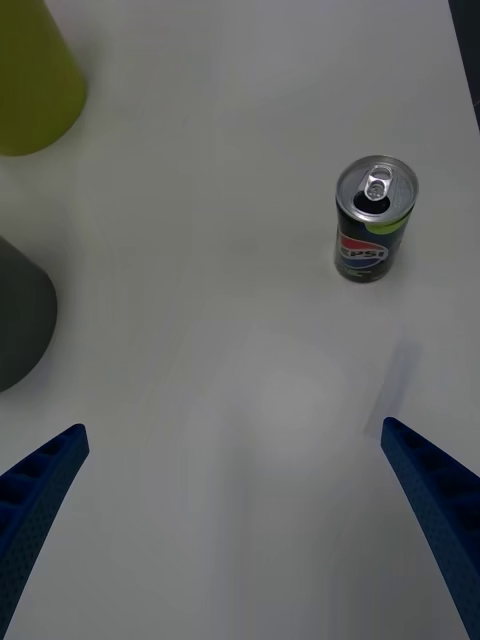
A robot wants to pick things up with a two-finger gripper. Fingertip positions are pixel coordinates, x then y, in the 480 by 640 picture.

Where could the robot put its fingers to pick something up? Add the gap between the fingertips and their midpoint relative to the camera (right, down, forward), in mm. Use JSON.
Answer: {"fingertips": [[320, 207], [426, 218]], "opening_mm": 74, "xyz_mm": [96, -79, 282]}

